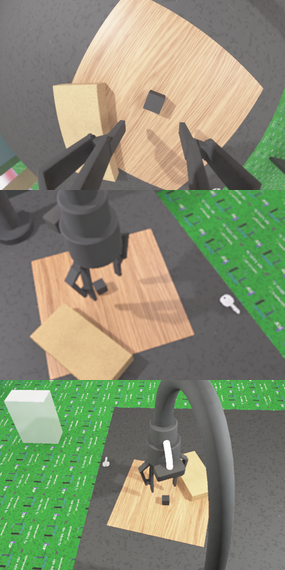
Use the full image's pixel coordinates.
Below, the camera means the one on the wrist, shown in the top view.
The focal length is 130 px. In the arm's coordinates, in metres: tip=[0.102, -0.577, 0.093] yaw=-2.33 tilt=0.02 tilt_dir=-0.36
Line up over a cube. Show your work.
Cube: at (154, 101)
Going straight down, the gripper lands at: (154, 115)
Offset right in the picture ≈ 0.002 m
Offset up in the picture ≈ 0.025 m
Picture right, in the arm's axes = (cos(yaw), sin(yaw)) = (cos(-2.33), sin(-2.33)) = (-0.688, -0.725)
Picture up, in the arm's axes = (-sin(yaw), cos(yaw)) = (0.725, -0.688)
Move = offset right × picture right + offset up × picture up = 0.002 × (-0.688, -0.725) + 0.025 × (0.725, -0.688) = (0.017, -0.019) m
New position = tip + move = (0.102, -0.577) + (0.017, -0.019) = (0.119, -0.596) m
Distance to move = √(0.017² + (-0.019)²) = 0.025 m
Lined up to begin with (within 0.02 m)? 0.025 ≥ 0.02, so no
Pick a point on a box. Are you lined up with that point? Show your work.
Box: at (83, 116)
Going straight down, the gripper lands at: (154, 115)
Offset right in the picture ≈ -0.095 m
Offset up in the picture ≈ 0.002 m
Picture right, in the arm's axes = (cos(yaw), sin(yaw)) = (cos(-2.33), sin(-2.33)) = (-0.688, -0.725)
Picture up, in the arm's axes = (-sin(yaw), cos(yaw)) = (0.725, -0.688)
Move = offset right × picture right + offset up × picture up = -0.095 × (-0.688, -0.725) + 0.002 × (0.725, -0.688) = (0.067, 0.067) m
New position = tip + move = (0.102, -0.577) + (0.067, 0.067) = (0.169, -0.510) m
Distance to move = √(0.067² + 0.067²) = 0.095 m
Lined up (within 0.02 m)? 0.095 ≥ 0.02, so no
